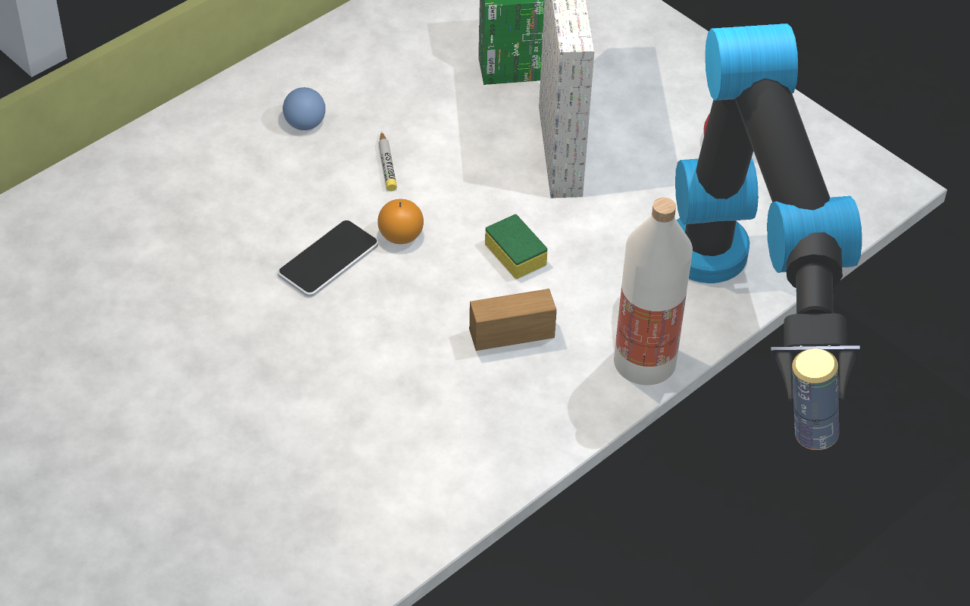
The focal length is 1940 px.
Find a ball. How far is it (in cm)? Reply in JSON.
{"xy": [304, 108], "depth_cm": 298.8}
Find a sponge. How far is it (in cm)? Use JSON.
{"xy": [516, 246], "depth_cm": 282.8}
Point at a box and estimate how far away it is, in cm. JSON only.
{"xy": [565, 94], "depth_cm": 279.1}
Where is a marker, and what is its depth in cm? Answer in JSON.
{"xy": [387, 163], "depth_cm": 296.8}
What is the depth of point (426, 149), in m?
3.013
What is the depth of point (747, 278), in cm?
284.5
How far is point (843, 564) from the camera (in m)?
3.331
